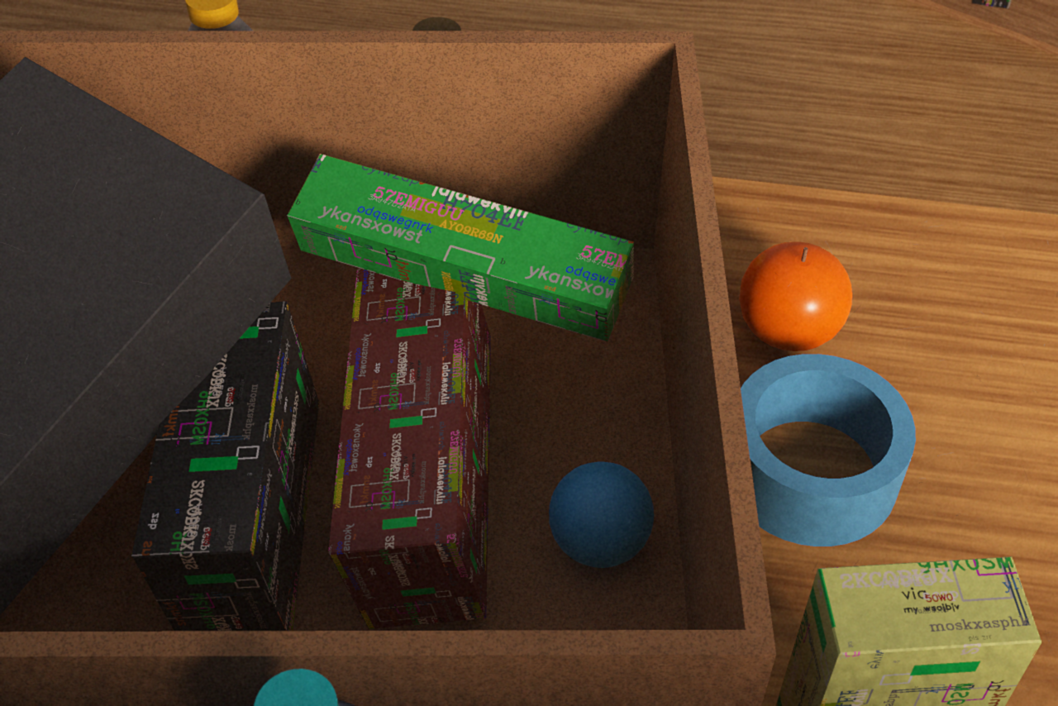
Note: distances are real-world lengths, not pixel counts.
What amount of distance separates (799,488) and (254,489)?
0.287m

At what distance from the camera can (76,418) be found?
0.649 meters

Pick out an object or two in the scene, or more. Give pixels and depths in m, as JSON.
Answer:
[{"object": "ball", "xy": [601, 514], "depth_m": 0.729}]

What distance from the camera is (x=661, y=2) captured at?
2.616 metres

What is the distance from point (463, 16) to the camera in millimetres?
2585

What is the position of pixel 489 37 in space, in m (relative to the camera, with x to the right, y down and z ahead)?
(-0.023, -0.181, 0.803)

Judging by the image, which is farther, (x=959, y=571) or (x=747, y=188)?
(x=747, y=188)

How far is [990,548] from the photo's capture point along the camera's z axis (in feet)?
2.562

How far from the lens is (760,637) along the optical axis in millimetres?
553

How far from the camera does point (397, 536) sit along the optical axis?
68.5cm

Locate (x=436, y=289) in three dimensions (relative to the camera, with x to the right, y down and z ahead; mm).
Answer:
(-53, -36, 789)

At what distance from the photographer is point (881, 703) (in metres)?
0.585

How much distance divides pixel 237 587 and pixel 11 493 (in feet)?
0.387

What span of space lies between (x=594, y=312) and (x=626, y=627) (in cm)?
16.9

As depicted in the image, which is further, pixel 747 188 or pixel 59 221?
pixel 747 188

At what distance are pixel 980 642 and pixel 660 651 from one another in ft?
0.417

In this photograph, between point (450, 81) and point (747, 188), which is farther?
point (747, 188)

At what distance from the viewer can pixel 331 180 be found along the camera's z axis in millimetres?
787
